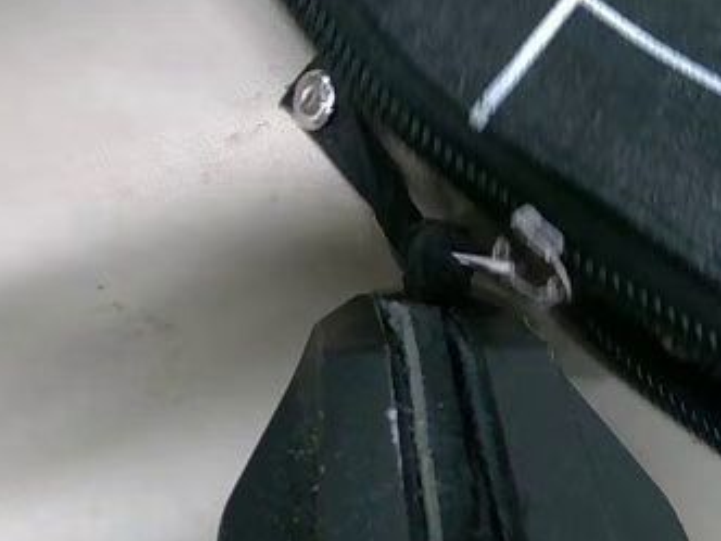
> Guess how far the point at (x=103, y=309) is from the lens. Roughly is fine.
10 cm or so.
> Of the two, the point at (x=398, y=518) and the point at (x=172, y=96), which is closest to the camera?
That would be the point at (x=398, y=518).
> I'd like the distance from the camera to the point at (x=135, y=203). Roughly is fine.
It's 10 cm away.
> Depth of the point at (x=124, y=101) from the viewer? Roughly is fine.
Roughly 11 cm from the viewpoint.
